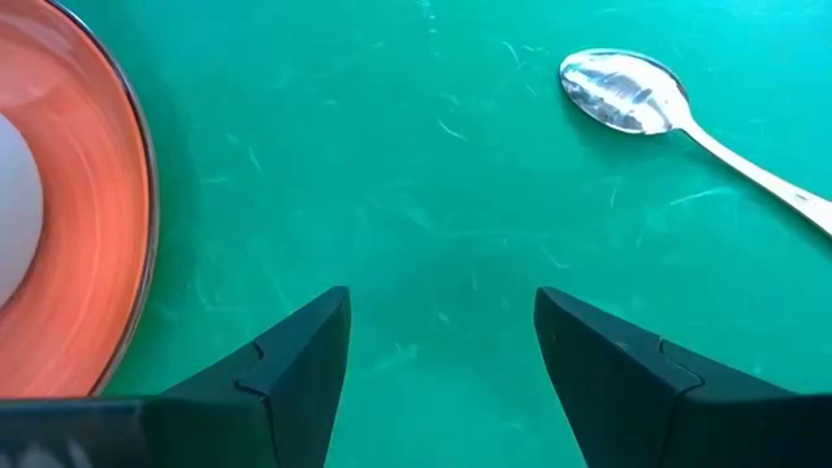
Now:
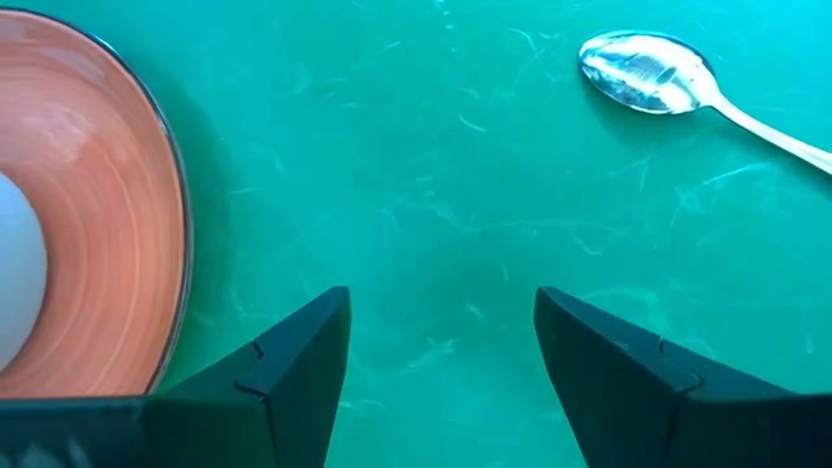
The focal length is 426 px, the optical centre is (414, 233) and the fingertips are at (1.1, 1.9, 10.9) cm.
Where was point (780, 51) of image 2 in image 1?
[749, 82]
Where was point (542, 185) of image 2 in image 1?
[516, 195]
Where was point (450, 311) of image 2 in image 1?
[419, 316]
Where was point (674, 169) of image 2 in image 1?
[643, 188]
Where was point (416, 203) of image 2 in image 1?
[391, 205]
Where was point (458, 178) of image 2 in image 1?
[434, 183]
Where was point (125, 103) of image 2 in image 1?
[90, 76]
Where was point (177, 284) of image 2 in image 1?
[138, 273]
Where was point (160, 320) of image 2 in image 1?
[118, 309]
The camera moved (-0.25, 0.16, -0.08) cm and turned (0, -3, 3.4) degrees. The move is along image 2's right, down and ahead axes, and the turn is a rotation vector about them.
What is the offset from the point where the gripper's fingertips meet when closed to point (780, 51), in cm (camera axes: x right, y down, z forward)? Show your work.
Same point in image 1: (749, 82)
Lens distortion: small
Without the rotation = (749, 82) rotated by (0, 3, -3.4) degrees = (776, 54)
Disparity in x = 776 - 780 = -4 px, too small to triangulate
Estimated depth ≈ 19.8 cm
Right of the camera ≈ 17.3 cm
Down from the camera ≈ -8.6 cm
From the fingertips = (right, down, depth) - fingertips = (17.3, -8.6, 19.8) - (1.1, 1.9, 10.9) = (16.2, -10.5, 8.9) cm
Between the fingers? no
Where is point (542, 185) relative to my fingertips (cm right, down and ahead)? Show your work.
Same point in image 1: (516, 195)
Lens distortion: small
Without the rotation = (516, 195) rotated by (0, 3, -3.4) degrees = (537, 188)
Disparity in x = 537 - 542 = -5 px, too small to triangulate
Estimated depth ≈ 20.8 cm
Right of the camera = (x - centre x) · depth / focal length = (542 - 414) · 20.8 / 426 = 6.2 cm
Down from the camera = (y - centre y) · depth / focal length = (185 - 233) · 20.8 / 426 = -2.3 cm
From the fingertips = (right, down, depth) - fingertips = (6.2, -2.3, 20.8) - (1.1, 1.9, 10.9) = (5.1, -4.2, 9.9) cm
Between the fingers? no
